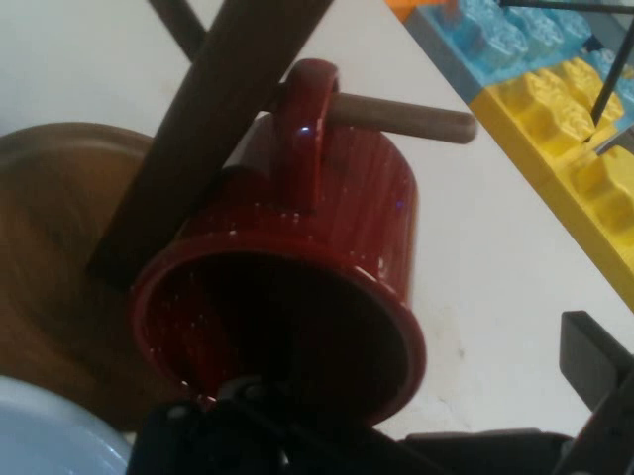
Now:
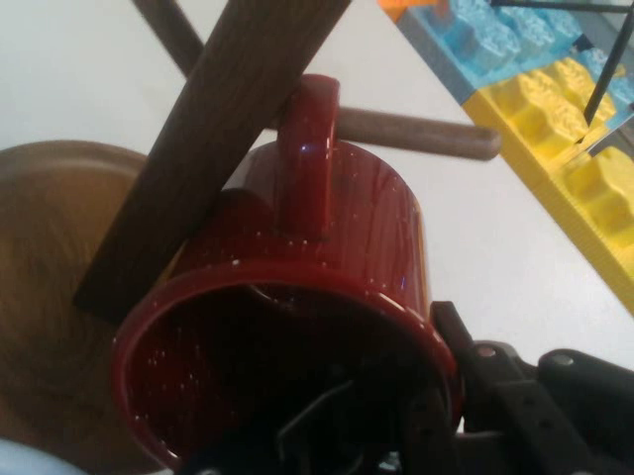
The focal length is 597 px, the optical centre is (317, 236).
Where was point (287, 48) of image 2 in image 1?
[281, 36]
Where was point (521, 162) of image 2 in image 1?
[526, 160]
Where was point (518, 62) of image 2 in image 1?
[526, 62]
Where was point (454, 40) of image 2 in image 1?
[462, 38]
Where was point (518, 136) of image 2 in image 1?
[524, 133]
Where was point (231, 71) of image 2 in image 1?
[231, 56]
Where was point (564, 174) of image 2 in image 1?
[570, 173]
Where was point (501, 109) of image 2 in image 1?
[508, 107]
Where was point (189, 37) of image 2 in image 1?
[195, 25]
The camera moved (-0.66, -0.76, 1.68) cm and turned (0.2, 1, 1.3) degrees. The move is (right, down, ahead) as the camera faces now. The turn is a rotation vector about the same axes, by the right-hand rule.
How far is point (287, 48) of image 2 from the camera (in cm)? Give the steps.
In image 1: (281, 36)
Lens distortion: small
Corrected for the turn = (281, 36) rotated by (-0.2, -1, -1.3) degrees = (266, 39)
Parallax in x = 266 − 287 = -21 px
Pixels from centre = 266 − 317 = -51 px
Depth = (focal length × move right − pixels from centre × move ahead) ÷ parallax = (597 × (-0.66) − (-51) × 1.68) ÷ (-21) = (-394.02 − (-85.68)) ÷ (-21) = -308.34 ÷ (-21) = 14.7 cm
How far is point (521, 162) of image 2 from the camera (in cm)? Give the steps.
In image 1: (526, 160)
Lens distortion: small
Corrected for the turn = (526, 160) rotated by (-0.2, -1, -1.3) degrees = (513, 158)
Parallax in x = 513 − 521 = -8 px, too small to triangulate
Depth by eye ≈ 79.9 cm
